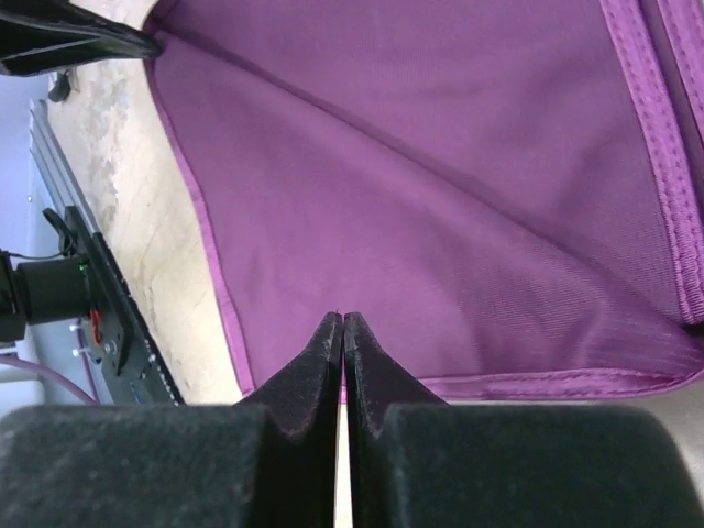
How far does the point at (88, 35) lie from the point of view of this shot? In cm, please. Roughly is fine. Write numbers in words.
Twenty-four centimetres
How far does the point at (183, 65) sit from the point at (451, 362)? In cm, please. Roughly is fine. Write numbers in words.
Twenty-three centimetres
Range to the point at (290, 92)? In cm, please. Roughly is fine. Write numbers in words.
Twenty-three centimetres
